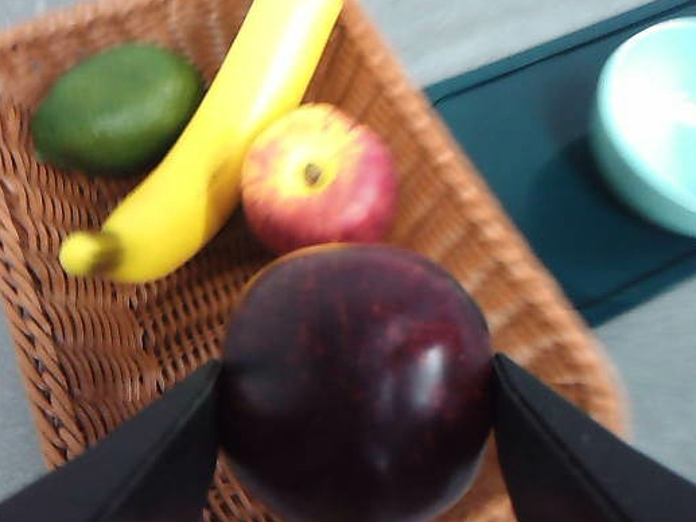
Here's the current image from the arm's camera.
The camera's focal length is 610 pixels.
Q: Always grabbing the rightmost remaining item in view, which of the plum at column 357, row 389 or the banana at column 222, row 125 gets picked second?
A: the banana
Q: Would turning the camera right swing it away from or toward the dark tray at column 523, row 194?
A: toward
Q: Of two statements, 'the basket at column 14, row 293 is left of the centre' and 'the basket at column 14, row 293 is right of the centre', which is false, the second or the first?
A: the second
